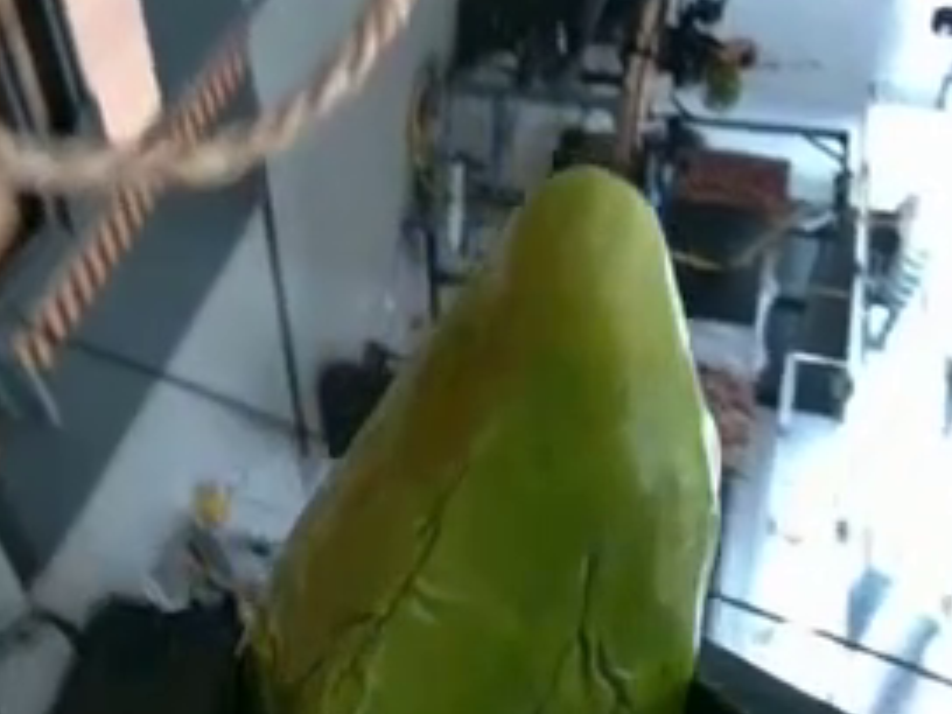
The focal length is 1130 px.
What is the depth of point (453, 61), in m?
4.917
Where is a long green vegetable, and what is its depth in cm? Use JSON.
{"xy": [477, 628], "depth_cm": 8.8}
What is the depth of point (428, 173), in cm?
486.3
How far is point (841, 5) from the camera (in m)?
5.073
